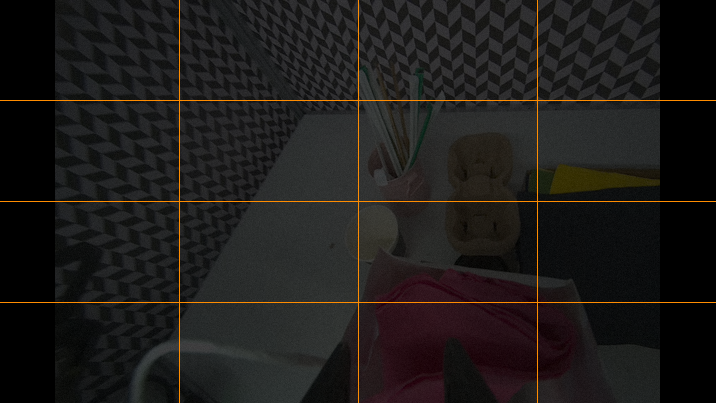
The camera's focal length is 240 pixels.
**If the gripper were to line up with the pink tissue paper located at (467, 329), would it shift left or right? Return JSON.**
{"estimate": "right"}

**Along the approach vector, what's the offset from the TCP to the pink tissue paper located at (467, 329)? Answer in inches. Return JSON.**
{"estimate_in": 1.2}

